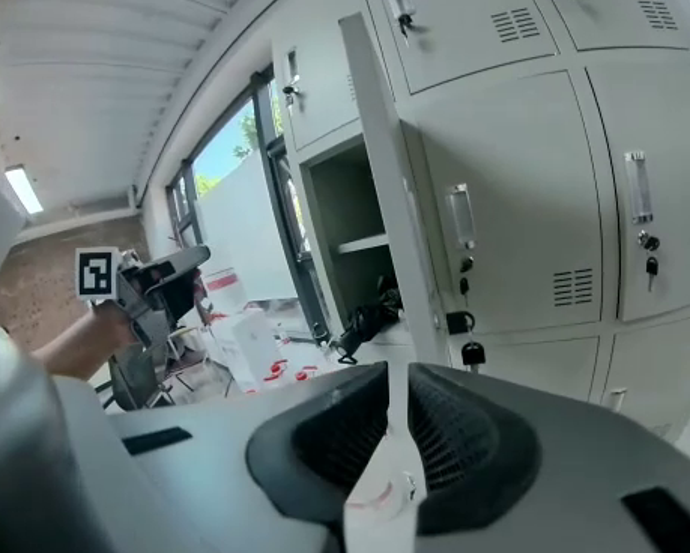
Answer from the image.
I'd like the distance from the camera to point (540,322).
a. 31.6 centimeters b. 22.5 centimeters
a.
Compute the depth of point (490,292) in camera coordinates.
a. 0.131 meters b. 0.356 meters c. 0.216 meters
b.
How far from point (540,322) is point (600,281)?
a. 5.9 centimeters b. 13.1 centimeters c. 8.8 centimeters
b.
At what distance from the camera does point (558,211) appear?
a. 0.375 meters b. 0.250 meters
b.
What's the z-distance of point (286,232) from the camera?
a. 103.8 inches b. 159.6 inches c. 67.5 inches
c.
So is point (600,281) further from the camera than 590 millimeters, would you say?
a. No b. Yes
a.
